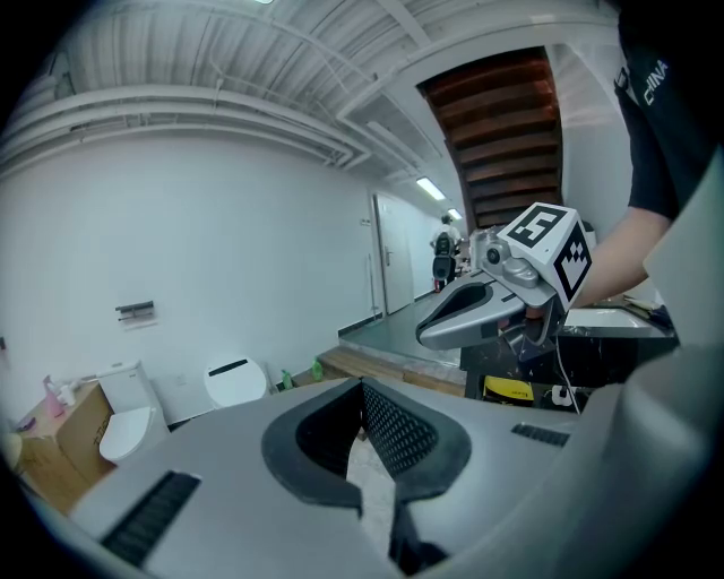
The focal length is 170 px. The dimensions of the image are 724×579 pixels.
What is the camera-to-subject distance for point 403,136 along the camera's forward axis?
5.710ft

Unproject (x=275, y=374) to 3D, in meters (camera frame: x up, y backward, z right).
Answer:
(-0.826, -1.480, -0.823)

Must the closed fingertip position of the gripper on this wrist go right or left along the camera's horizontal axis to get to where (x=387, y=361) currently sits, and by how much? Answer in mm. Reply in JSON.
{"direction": "right", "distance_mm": 257}

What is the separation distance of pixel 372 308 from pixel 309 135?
2.303m

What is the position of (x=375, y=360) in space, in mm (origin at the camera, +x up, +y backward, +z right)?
(-681, -1600, 150)

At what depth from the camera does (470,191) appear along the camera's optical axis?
1.899 meters

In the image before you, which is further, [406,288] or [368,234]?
[406,288]

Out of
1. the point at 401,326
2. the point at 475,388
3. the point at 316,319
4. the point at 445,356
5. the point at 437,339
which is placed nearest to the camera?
the point at 437,339

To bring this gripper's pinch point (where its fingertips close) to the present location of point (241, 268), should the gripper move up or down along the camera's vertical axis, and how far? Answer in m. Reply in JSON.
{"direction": "up", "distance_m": 0.244}

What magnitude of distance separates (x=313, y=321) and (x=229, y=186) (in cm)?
157.7

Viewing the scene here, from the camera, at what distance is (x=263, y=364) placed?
1.405 metres

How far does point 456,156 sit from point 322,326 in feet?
8.324

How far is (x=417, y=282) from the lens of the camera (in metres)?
3.558

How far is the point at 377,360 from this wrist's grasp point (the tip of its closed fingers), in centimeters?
161.8

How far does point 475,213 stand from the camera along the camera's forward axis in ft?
6.967

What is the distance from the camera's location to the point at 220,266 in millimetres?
1175

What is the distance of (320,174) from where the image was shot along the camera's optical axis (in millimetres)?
1868

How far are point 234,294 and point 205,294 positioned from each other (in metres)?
0.242

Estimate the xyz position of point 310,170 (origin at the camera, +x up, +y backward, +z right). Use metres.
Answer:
(1.441, -1.759, -0.586)

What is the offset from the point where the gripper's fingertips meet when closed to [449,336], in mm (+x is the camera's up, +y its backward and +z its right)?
(9, -42, 79)

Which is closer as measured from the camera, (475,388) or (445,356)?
(475,388)

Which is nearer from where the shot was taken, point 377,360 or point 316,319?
point 377,360

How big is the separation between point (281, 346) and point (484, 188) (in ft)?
10.120

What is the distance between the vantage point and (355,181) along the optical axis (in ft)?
7.552

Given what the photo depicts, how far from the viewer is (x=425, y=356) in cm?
139.0

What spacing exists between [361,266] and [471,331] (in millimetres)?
2251

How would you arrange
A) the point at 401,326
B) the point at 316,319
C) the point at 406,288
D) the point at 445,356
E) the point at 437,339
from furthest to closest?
the point at 406,288
the point at 401,326
the point at 316,319
the point at 445,356
the point at 437,339
